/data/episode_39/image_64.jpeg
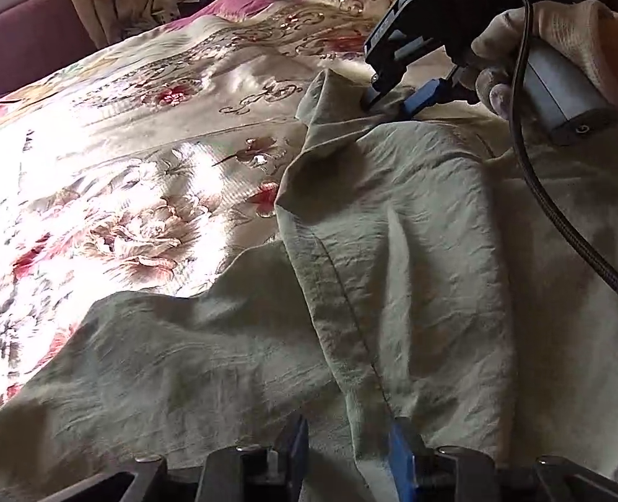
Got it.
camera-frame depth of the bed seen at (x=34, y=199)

The bed seen at (x=34, y=199) sits about 38.4 cm away.

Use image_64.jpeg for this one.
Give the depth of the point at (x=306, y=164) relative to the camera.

Depth: 28.8 cm.

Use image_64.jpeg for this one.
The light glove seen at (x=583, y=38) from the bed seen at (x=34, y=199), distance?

Around 44.9 cm.

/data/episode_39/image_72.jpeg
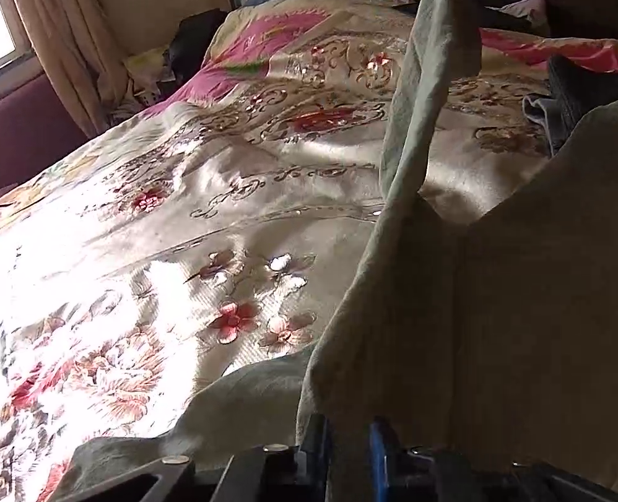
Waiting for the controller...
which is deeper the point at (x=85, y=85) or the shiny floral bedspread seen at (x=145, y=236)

The point at (x=85, y=85), by depth.

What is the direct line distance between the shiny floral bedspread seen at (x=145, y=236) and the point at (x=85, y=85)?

Approximately 178.4 cm.

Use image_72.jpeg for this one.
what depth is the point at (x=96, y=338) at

Depth: 34.6 cm.

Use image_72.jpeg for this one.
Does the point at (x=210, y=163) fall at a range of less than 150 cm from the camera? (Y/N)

Y

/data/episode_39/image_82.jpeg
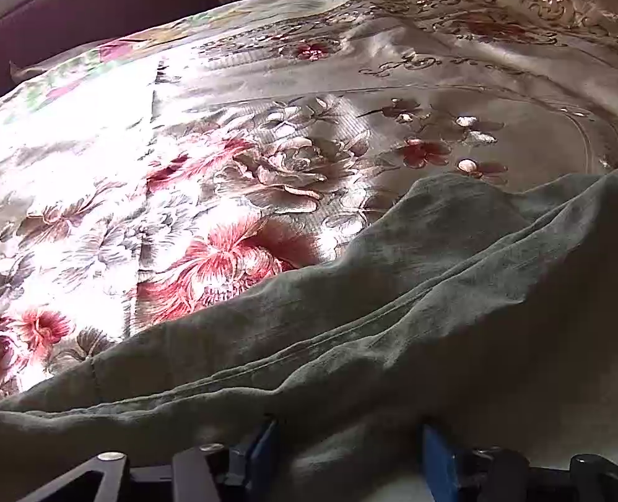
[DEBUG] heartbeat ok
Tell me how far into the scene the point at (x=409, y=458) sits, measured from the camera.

Around 13.4 cm.

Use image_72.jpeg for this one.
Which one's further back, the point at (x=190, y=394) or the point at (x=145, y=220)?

The point at (x=145, y=220) is the farther one.

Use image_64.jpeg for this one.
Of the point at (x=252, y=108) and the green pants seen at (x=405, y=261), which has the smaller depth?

Going with the green pants seen at (x=405, y=261).

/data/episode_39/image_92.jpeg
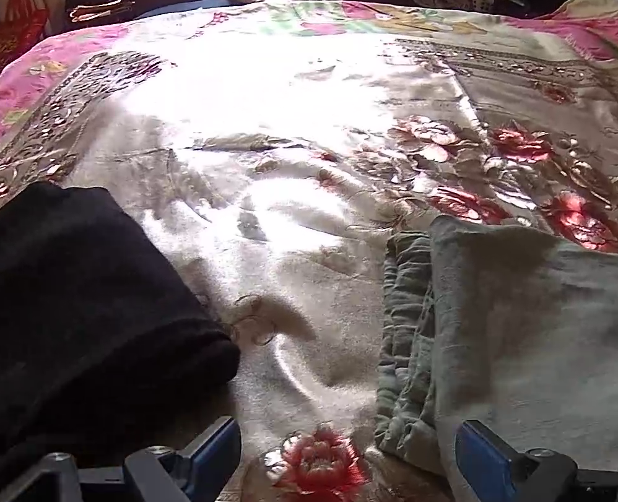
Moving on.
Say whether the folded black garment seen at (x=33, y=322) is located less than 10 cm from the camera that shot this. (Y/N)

N

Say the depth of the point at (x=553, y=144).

Somewhere near 54.4 cm.

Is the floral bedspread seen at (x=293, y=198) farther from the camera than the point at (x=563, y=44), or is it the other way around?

It would be the point at (x=563, y=44).

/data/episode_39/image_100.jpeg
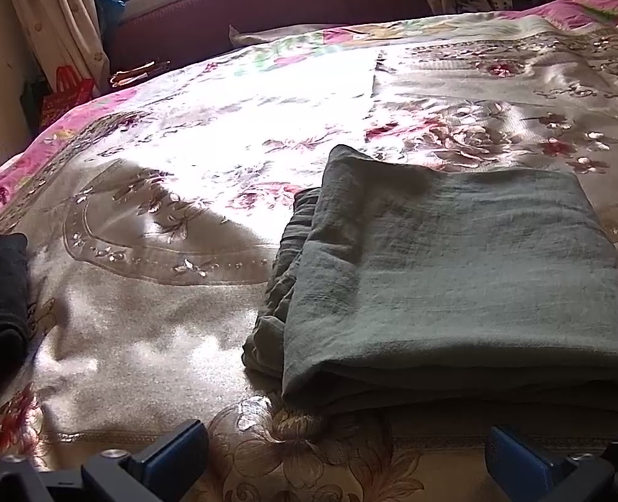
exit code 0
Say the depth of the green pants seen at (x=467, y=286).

Roughly 21.5 cm from the viewpoint.

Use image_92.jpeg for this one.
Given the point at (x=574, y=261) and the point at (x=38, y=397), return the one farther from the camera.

Looks like the point at (x=574, y=261).

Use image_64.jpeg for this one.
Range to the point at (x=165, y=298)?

That's 21.7 cm.

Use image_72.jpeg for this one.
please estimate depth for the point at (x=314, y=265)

It's roughly 33.9 cm from the lens.

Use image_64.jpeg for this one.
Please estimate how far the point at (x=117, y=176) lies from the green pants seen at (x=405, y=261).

Somewhere around 28.7 cm.

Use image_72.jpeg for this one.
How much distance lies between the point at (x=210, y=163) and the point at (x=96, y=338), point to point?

Roughly 32.5 cm.

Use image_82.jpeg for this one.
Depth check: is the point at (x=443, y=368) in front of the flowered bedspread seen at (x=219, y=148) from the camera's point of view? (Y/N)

Y

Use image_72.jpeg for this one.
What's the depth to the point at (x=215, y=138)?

67.0 cm, roughly.

